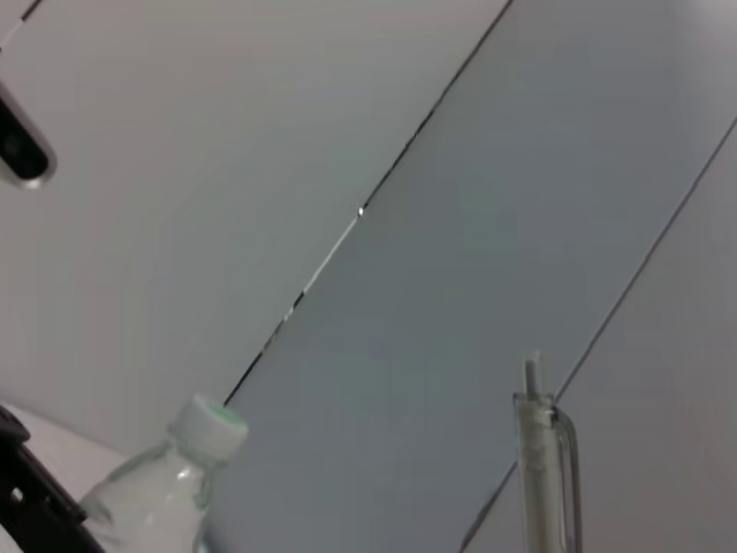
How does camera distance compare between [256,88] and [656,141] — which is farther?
[256,88]

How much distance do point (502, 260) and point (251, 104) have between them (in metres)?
0.327

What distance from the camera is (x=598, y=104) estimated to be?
683 millimetres

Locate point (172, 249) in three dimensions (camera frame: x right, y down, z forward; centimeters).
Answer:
(-22.1, -3.1, 75.6)

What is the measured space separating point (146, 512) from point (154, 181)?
492 mm

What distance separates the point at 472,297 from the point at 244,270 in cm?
28.8

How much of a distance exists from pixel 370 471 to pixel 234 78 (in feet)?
1.410

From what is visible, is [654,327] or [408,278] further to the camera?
[408,278]

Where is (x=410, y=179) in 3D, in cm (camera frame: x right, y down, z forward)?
(4.1, -11.8, 83.0)

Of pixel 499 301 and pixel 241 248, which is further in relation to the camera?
pixel 241 248

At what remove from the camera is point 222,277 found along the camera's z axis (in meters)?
0.793

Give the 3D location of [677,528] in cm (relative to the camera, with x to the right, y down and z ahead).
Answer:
(18.0, 15.0, 42.1)

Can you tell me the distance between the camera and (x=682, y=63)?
2.089 ft

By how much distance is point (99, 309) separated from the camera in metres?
0.735

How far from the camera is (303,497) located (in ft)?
2.157

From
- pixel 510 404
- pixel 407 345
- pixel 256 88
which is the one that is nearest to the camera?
pixel 510 404

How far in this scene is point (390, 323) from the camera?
0.708 m

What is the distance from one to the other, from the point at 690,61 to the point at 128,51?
0.528m

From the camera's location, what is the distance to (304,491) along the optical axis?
0.661 metres

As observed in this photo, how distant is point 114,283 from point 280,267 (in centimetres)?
18.5

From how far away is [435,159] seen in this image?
81.8 cm

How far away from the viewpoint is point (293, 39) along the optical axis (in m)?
0.768

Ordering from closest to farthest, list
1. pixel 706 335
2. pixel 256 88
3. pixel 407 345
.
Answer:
pixel 706 335, pixel 407 345, pixel 256 88
